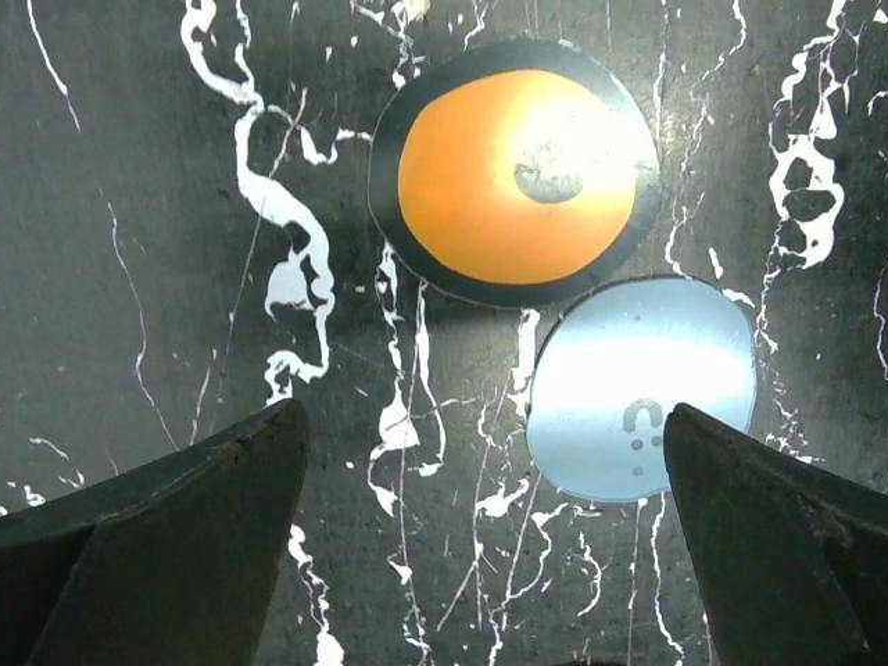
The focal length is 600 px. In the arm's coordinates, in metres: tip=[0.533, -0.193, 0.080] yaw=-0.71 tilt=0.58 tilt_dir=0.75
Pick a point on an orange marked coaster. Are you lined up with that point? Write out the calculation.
Orange marked coaster: at (515, 190)
Spot straight below the gripper: (475, 339)
Gap right in the picture ≈ 0.013 m
Gap up in the picture ≈ 0.049 m
Picture right, in the arm's axes = (cos(yaw), sin(yaw)) = (cos(-0.71), sin(-0.71)) = (0.758, -0.652)
Picture up, in the arm's axes = (-sin(yaw), cos(yaw)) = (0.652, 0.758)
Move = gap right × picture right + gap up × picture up = 0.013 × (0.758, -0.652) + 0.049 × (0.652, 0.758) = (0.042, 0.029) m
New position = tip + move = (0.533, -0.193) + (0.042, 0.029) = (0.575, -0.164) m
Distance to move = √(0.042² + 0.029²) = 0.051 m
Lined up (within 0.02 m)? 0.051 ≥ 0.02, so no
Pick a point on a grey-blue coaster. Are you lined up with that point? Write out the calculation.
Grey-blue coaster: at (650, 347)
Spot straight below the gripper: (475, 339)
Gap right in the picture ≈ 0.061 m
Gap up in the picture ≈ -0.004 m
Picture right, in the arm's axes = (cos(yaw), sin(yaw)) = (cos(-0.71), sin(-0.71)) = (0.758, -0.652)
Picture up, in the arm's axes = (-sin(yaw), cos(yaw)) = (0.652, 0.758)
Move = gap right × picture right + gap up × picture up = 0.061 × (0.758, -0.652) + (-0.004) × (0.652, 0.758) = (0.044, -0.043) m
New position = tip + move = (0.533, -0.193) + (0.044, -0.043) = (0.577, -0.236) m
Distance to move = √(0.044² + (-0.043)²) = 0.062 m
Lined up (within 0.02 m)? 0.062 ≥ 0.02, so no
